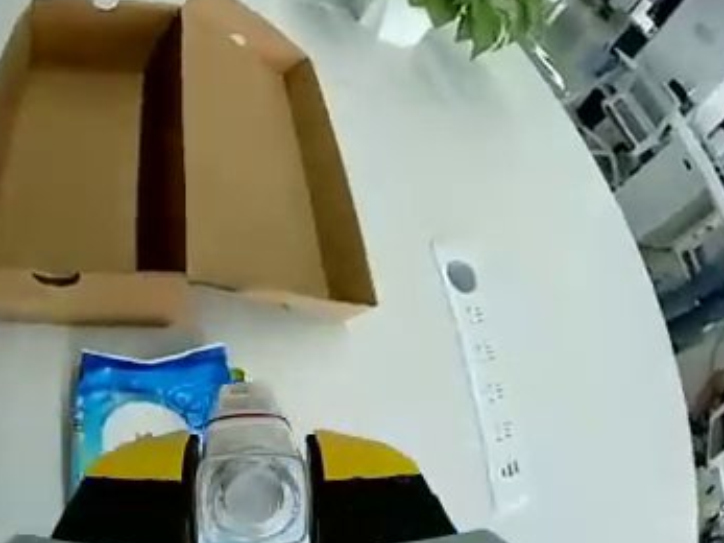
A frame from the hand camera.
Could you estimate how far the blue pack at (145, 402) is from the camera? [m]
0.240 meters
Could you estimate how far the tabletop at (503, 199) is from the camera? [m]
0.593 meters
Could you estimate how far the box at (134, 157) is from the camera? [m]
0.342 meters
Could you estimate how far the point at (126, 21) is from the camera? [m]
0.327 meters
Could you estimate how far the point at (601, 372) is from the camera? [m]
0.547 meters
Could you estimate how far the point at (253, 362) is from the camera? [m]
0.321 meters
